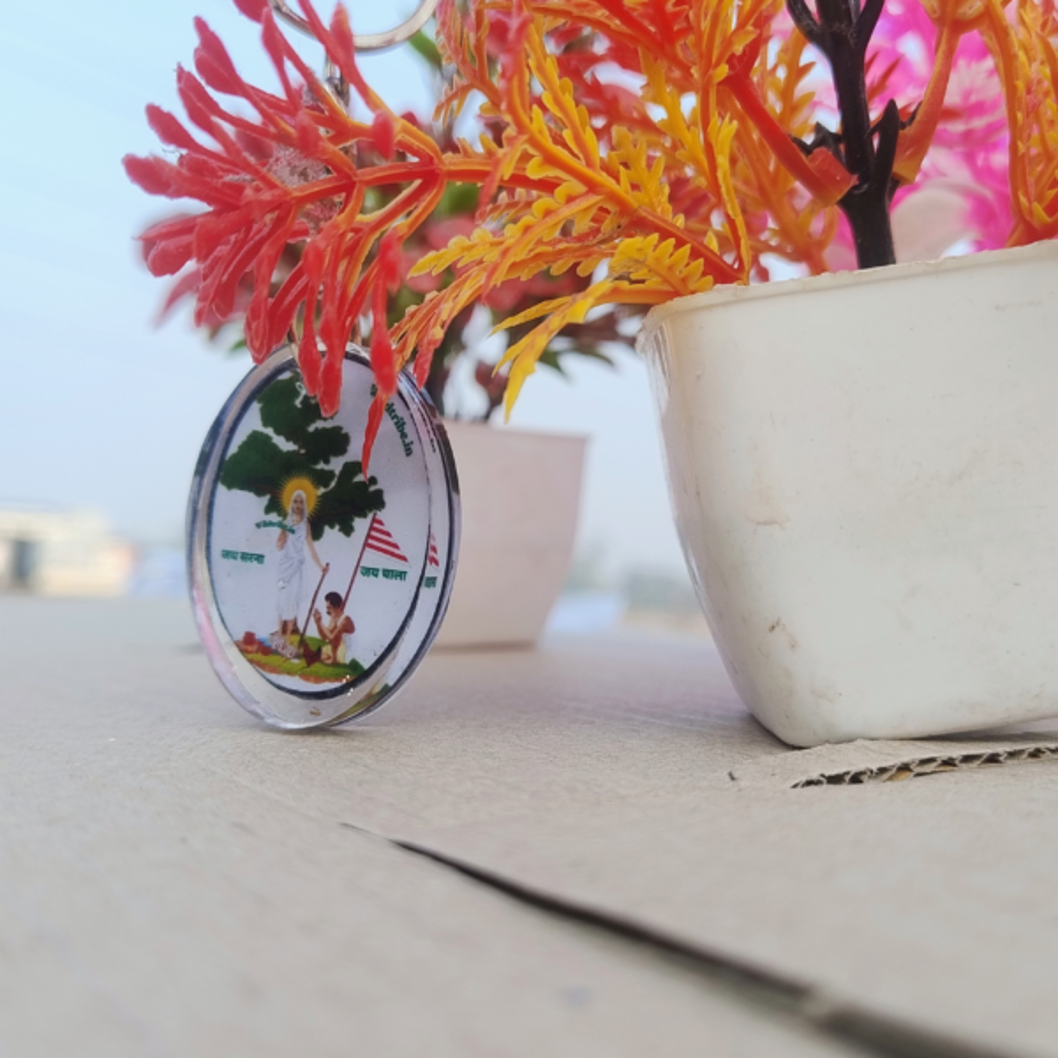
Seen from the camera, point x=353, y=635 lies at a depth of 0.205 meters.
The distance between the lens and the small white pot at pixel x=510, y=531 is 0.324 meters.
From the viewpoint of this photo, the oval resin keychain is 0.210 meters away.
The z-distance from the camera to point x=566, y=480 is 0.333 meters.
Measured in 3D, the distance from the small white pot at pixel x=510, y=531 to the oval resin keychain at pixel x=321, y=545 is 0.117 meters.
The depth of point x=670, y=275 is 0.192 meters.
